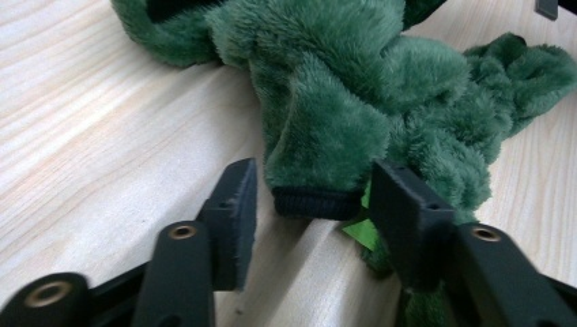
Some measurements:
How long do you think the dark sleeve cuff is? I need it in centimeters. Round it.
3 cm.
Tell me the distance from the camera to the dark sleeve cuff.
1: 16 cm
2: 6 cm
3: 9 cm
3
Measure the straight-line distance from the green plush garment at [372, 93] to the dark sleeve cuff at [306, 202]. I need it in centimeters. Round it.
4 cm.
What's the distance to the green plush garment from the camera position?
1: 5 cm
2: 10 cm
2
